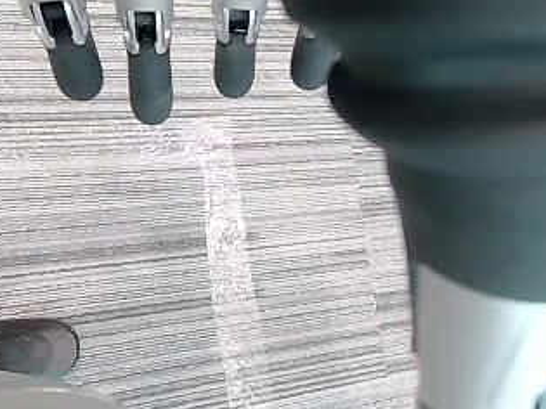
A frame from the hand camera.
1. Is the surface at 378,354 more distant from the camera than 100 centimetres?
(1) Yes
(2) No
2
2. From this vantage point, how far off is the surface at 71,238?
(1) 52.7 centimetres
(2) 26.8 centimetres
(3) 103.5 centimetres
1
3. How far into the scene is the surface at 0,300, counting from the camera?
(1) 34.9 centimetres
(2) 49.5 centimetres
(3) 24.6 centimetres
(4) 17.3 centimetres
2
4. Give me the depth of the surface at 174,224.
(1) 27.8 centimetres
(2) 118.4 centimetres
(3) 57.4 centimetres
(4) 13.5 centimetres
3
